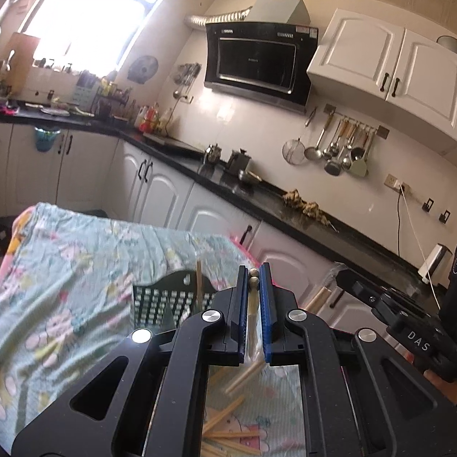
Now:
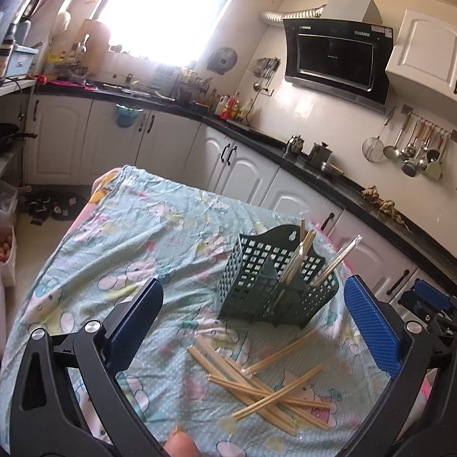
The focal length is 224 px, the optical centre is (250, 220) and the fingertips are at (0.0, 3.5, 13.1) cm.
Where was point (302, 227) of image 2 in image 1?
[197, 269]
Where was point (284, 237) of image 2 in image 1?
[178, 281]
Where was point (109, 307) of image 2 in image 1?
[38, 367]
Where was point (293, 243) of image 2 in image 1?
[189, 286]
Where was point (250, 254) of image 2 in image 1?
[149, 301]
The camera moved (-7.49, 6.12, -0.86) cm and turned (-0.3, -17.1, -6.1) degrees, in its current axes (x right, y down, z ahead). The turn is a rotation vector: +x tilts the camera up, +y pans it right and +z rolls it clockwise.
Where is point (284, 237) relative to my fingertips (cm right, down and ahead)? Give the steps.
Same point in image 1: (178, 281)
Lens distortion: too large to triangulate
Depth by eye ~ 36.3 cm
Right of the camera = (x - centre x) * depth / focal length = (284 - 250) * 36.3 / 224 = 5.5 cm
Down from the camera = (y - centre y) * depth / focal length = (237 - 220) * 36.3 / 224 = 2.8 cm
From the fingertips = (right, down, depth) - fingertips = (5.5, 2.8, 36.3) - (0.0, 3.5, 13.1) = (5.5, -0.7, 23.2) cm
Would closing now pinch that exact spot? no
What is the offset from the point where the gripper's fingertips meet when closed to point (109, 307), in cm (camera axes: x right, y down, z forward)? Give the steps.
Same point in image 1: (38, 367)
Lens distortion: too large to triangulate
Depth by eye ~ 25.2 cm
Right of the camera ~ -19.9 cm
Down from the camera ~ 12.3 cm
From the fingertips = (right, down, depth) - fingertips = (-19.9, 12.3, 25.2) - (0.0, 3.5, 13.1) = (-19.9, 8.8, 12.1) cm
Would closing now pinch that exact spot? no
